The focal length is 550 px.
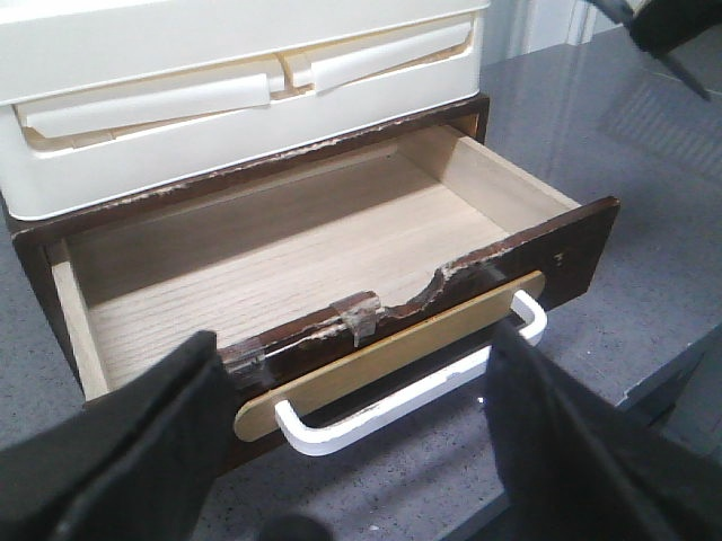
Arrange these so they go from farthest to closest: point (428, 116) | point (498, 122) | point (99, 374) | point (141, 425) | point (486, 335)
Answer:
point (498, 122) > point (428, 116) > point (486, 335) > point (99, 374) > point (141, 425)

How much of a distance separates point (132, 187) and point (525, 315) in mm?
239

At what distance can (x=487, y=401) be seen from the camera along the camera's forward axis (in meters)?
0.112

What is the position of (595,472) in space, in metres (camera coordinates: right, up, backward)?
(0.031, -0.030, -0.074)

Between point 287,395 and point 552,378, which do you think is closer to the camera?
point 552,378

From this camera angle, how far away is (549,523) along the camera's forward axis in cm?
8.6

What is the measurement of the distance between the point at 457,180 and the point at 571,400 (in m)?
0.400

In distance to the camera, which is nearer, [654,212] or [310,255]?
[310,255]

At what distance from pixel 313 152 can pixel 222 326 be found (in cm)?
12.9

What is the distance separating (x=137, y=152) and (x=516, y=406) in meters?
0.272

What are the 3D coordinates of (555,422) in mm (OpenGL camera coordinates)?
(30, -27, -85)

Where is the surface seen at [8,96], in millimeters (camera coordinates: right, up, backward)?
(-166, 70, -262)

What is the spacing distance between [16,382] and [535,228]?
1.452ft

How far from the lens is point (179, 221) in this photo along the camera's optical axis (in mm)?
448

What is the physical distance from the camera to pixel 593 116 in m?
0.881

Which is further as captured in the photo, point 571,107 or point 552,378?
point 571,107

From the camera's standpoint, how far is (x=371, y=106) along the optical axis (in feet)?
1.272

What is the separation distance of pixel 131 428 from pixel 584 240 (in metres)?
0.321

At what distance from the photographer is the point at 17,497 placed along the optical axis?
0.060m

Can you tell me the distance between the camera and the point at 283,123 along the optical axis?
1.161ft

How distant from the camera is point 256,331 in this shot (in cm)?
35.6

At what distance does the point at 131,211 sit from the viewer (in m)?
0.319

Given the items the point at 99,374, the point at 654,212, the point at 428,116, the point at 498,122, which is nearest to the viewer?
the point at 99,374
